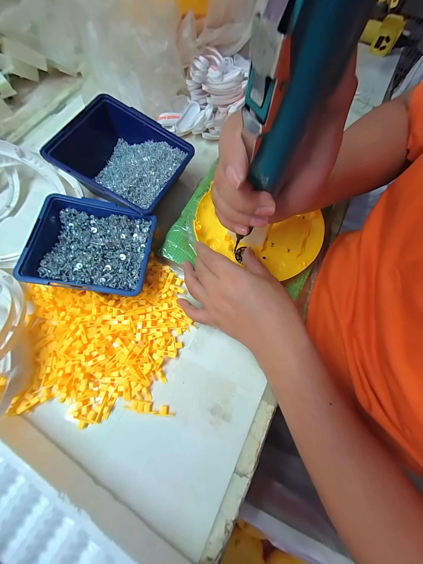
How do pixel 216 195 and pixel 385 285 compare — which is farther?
pixel 385 285

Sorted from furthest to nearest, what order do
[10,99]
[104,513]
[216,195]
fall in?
[10,99] > [104,513] > [216,195]

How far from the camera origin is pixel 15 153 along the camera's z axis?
0.29m

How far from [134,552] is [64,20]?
2.468 feet

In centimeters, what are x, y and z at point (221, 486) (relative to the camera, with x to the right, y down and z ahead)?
(1.1, 23.2, 21.7)

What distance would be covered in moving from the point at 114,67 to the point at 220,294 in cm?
43.2

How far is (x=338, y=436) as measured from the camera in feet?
0.53

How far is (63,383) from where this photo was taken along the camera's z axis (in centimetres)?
23.1

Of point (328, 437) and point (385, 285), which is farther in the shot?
point (385, 285)

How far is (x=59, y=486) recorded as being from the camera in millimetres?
182

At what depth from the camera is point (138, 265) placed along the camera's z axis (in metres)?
0.25

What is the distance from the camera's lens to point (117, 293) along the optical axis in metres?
0.23

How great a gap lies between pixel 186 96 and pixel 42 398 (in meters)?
0.56

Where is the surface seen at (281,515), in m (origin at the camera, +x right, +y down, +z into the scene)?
(0.123, 0.412, 0.337)

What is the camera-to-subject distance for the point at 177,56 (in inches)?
12.98

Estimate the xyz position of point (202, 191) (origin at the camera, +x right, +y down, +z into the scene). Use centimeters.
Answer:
(-1.6, -15.3, 32.2)

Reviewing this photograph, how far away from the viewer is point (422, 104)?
0.712 feet

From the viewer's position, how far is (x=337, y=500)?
0.539ft

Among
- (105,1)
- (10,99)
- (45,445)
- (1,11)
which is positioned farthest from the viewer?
(10,99)

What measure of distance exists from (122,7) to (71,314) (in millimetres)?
441

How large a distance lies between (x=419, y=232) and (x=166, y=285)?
0.917 ft

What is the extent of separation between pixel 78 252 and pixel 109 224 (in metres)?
0.06

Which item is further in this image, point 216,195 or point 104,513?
point 104,513
